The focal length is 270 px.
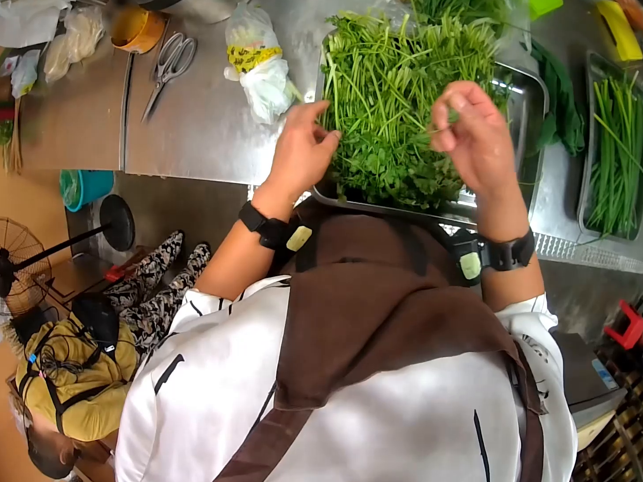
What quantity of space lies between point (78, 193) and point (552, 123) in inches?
84.32

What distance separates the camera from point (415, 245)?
1.125ft

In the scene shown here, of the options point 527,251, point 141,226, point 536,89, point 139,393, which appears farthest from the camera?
point 141,226

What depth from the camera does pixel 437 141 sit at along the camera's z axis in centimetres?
23.3

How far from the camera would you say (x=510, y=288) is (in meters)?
0.28

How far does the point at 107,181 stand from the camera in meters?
1.46

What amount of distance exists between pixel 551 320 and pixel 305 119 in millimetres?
408

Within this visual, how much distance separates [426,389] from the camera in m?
0.15

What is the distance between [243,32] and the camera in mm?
334

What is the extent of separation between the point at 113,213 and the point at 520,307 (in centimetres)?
214.9

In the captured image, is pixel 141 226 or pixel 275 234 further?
pixel 141 226

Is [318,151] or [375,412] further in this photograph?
[318,151]

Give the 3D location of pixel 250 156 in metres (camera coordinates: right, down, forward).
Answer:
(-0.130, -0.154, 0.469)

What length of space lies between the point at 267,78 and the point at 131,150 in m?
0.42

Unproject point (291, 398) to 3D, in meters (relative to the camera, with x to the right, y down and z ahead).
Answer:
(-0.017, 0.092, 0.138)

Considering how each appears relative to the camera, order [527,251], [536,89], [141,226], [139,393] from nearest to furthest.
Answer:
[139,393] → [527,251] → [536,89] → [141,226]

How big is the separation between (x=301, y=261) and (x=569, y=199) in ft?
1.80

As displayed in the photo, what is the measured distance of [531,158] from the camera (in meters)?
0.35

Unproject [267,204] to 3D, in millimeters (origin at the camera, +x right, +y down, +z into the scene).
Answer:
(-62, -42, 309)

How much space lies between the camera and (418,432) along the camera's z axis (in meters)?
0.12

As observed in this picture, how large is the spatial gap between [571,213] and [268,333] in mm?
612

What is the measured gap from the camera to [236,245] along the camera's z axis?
0.31 m
